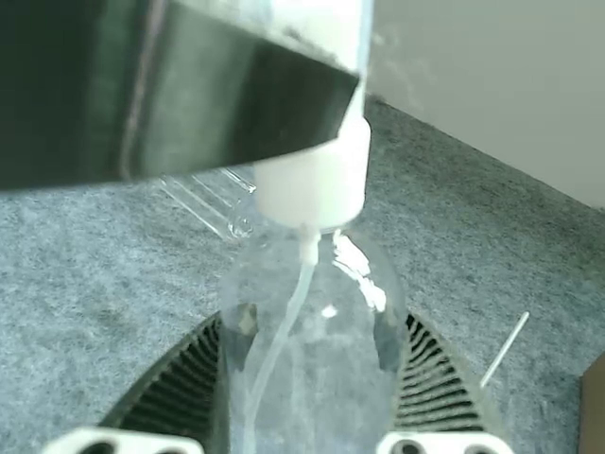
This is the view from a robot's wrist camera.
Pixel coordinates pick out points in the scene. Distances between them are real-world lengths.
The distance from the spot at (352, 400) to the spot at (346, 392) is 0.003 meters.
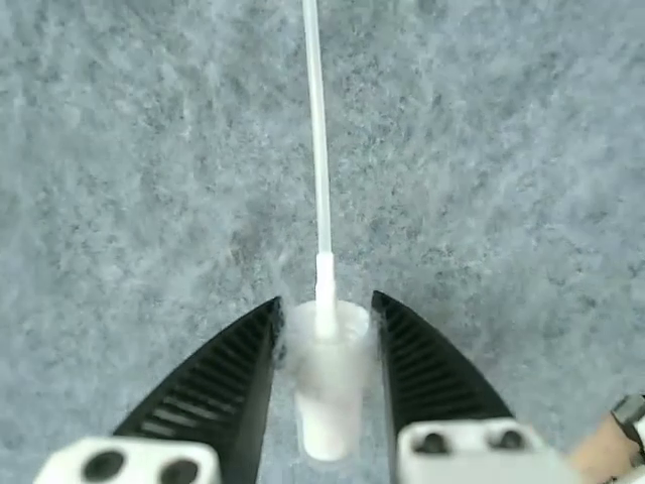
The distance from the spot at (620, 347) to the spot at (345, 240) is 0.099 meters.
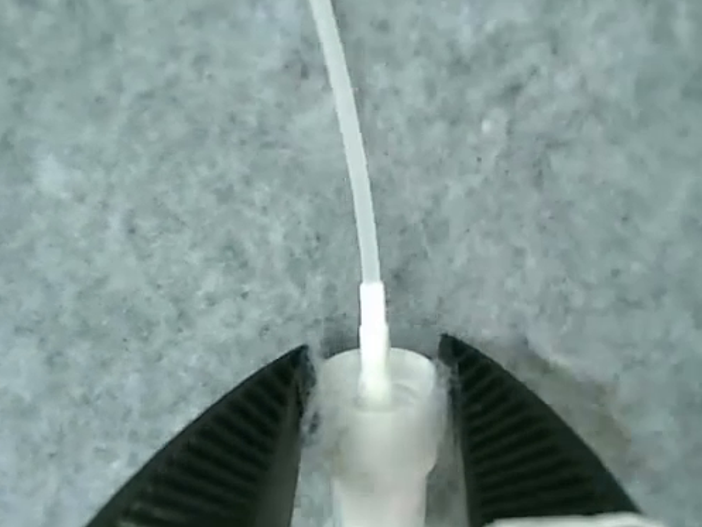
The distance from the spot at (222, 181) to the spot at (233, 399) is 0.038 meters.
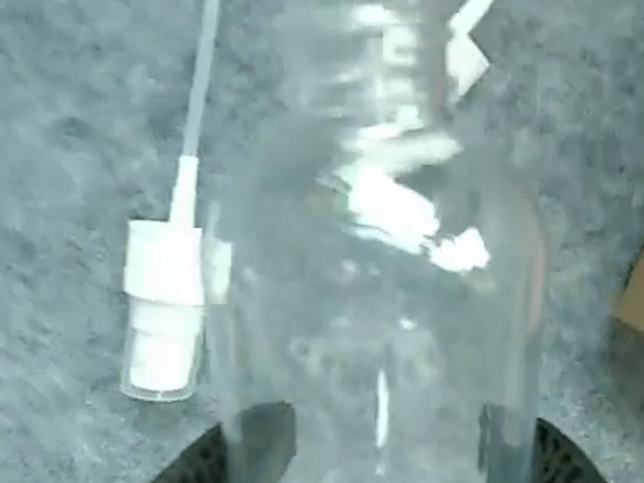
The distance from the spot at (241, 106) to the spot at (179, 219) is 0.032 meters.
